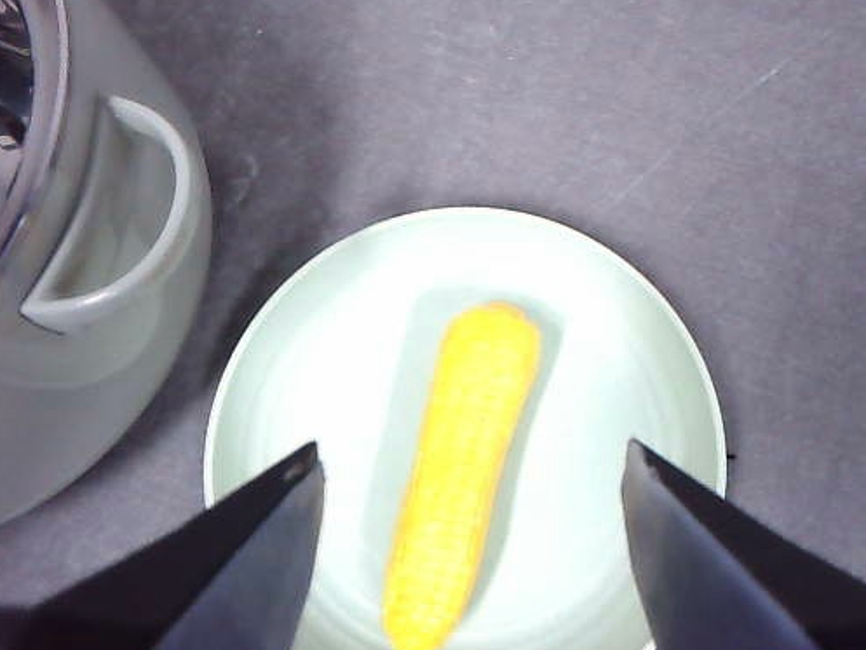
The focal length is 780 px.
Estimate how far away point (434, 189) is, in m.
0.364
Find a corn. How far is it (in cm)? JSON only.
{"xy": [464, 467], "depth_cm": 28.7}
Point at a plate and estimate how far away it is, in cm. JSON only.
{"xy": [652, 363], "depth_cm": 32.3}
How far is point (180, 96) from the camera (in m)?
0.384
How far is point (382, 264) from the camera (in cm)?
33.7
